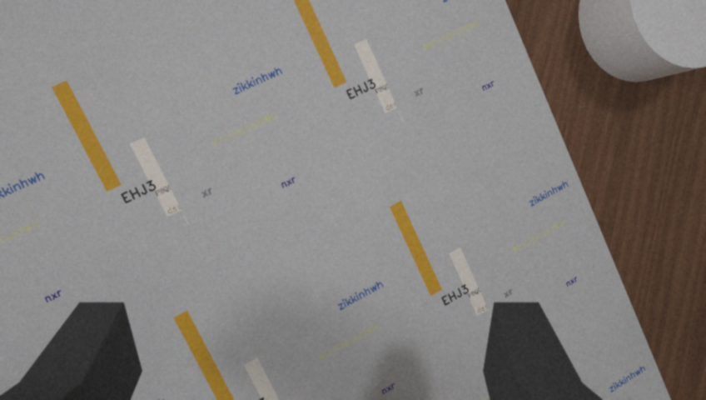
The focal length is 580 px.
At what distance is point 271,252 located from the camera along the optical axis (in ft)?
0.503

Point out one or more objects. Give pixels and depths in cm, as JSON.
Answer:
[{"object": "cylinder", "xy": [644, 36], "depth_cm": 15.3}]

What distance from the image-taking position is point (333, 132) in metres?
0.156

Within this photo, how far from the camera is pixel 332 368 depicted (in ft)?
0.519

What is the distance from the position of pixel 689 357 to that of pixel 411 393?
94 millimetres

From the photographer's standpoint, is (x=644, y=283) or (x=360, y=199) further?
(x=644, y=283)

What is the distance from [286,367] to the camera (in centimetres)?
15.5

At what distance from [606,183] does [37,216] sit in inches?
6.22

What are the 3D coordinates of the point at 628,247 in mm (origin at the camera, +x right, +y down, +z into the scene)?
(85, 15, 179)

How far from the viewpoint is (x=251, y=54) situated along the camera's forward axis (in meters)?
0.151

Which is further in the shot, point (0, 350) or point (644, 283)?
point (644, 283)

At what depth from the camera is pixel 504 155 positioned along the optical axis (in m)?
0.168

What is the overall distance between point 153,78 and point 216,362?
0.074m

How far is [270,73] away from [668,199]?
129mm

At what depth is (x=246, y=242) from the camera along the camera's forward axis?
152mm

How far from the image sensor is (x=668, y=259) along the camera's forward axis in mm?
182

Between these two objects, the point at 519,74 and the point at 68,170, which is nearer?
the point at 68,170

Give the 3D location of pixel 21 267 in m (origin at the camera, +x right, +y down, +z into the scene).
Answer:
(-0.080, 0.016, 0.140)
